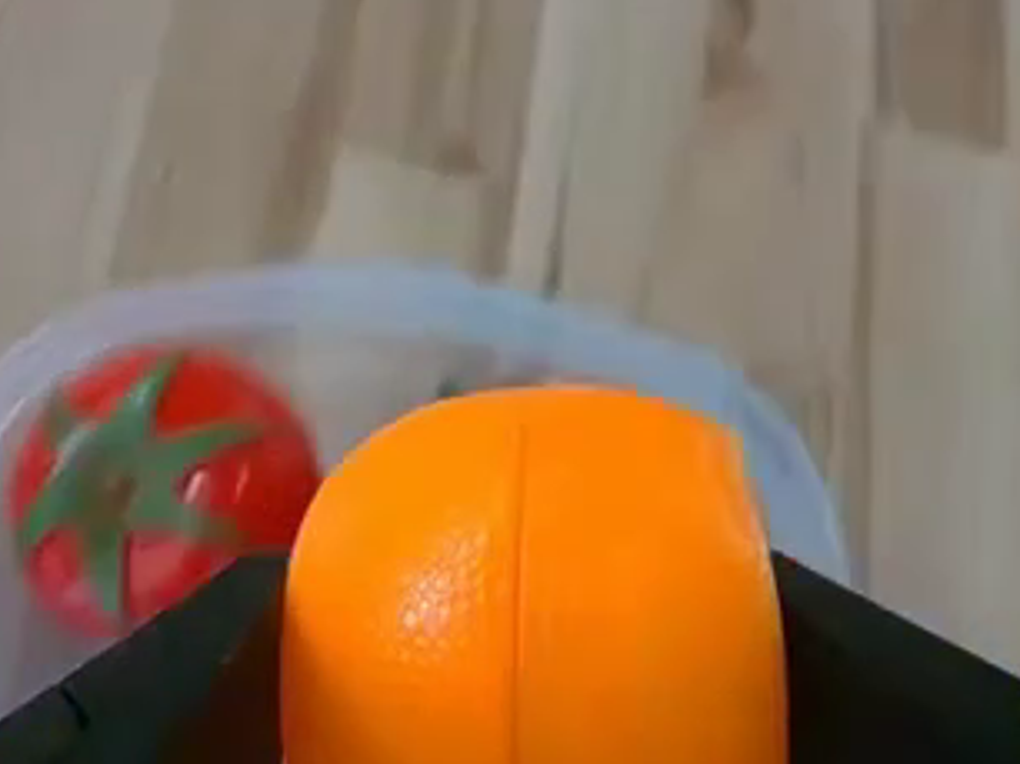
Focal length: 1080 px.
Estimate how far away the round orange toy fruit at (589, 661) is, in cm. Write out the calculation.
Physical size ≈ 4.2 cm
Edge pixels: (284, 679), (780, 651)
Size in pixels = sqrt((780 - 284)^2 + (679 - 651)^2) = 497 px
Distance from the camera = focal length * physical size / size in pixels = 1080 * 4.2 / 497 = 9.1 cm
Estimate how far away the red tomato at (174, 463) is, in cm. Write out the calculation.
Physical size ≈ 4.9 cm
Edge pixels: (20, 548), (283, 404)
Size in pixels = sqrt((283 - 20)^2 + (548 - 404)^2) = 300 px
Distance from the camera = focal length * physical size / size in pixels = 1080 * 4.9 / 300 = 17.6 cm
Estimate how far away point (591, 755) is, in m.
0.09
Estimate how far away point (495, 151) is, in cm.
26.2
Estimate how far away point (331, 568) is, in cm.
9.2
